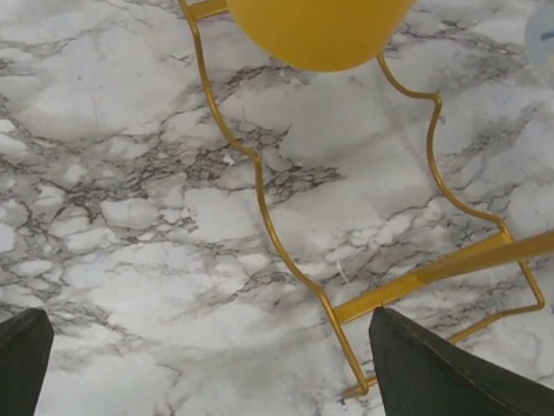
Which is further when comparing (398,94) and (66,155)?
(398,94)

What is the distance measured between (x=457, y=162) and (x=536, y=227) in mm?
85

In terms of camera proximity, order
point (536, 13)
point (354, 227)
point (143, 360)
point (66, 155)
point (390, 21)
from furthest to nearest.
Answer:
point (354, 227) > point (66, 155) > point (143, 360) > point (536, 13) > point (390, 21)

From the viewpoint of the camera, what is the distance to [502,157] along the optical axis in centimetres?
46.8

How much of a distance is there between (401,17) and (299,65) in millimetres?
45

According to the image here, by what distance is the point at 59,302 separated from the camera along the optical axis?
0.35 metres

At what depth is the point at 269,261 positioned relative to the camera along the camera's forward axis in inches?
15.52

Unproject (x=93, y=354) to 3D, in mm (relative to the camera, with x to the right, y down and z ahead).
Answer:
(-123, 99, 347)

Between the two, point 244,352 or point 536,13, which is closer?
point 536,13

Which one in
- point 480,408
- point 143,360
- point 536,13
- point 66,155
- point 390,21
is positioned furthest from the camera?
point 66,155

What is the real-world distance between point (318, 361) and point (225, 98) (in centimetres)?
21.0

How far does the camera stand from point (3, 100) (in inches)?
14.85

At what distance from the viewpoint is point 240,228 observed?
395mm

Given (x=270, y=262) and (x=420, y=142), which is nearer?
(x=270, y=262)

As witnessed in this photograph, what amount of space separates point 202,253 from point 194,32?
0.17 m

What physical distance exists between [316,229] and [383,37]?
7.73 inches

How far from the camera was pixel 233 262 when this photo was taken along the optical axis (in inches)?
15.25

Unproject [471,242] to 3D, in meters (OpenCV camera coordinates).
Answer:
(0.154, 0.028, 0.440)

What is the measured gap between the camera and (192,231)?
38.6 cm

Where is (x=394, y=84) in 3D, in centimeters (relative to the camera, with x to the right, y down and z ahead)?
(9.5, -10.0, 45.9)

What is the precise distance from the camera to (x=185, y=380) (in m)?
0.36

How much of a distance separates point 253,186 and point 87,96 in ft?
0.46

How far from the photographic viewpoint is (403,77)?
0.47m
